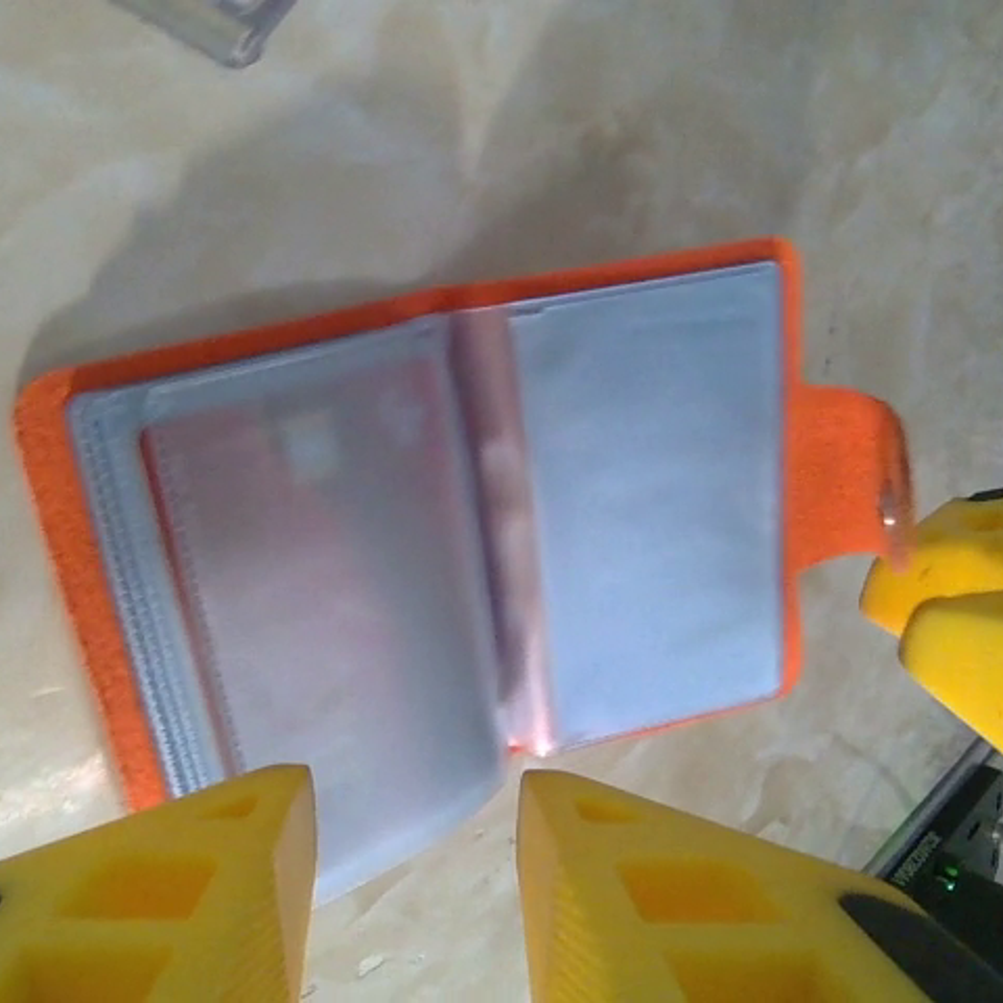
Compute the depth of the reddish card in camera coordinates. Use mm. 137
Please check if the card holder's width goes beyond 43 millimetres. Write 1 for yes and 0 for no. 1
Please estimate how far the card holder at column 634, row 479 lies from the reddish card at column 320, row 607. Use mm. 66
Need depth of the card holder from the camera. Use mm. 159
